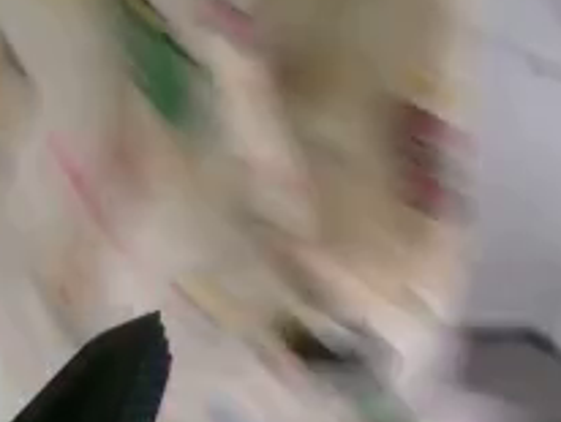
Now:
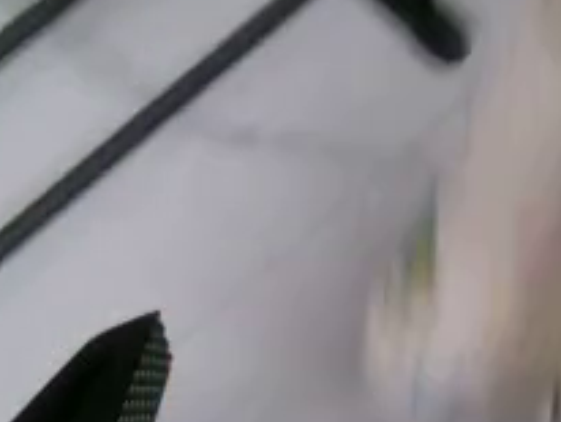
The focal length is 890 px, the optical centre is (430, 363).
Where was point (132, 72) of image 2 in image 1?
out of view
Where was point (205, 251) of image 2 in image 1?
out of view
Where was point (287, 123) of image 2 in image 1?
out of view
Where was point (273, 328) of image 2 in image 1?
out of view
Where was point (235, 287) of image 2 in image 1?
out of view
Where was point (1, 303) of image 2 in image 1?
out of view
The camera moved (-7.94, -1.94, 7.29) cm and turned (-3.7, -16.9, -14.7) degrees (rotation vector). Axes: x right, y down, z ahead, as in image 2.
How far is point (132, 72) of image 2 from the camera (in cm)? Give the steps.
Same point in image 1: out of view, so can't triangulate
Depth ≈ 76.1 cm
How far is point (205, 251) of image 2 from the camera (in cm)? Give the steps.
Same point in image 1: out of view, so can't triangulate
Depth ≈ 72.8 cm
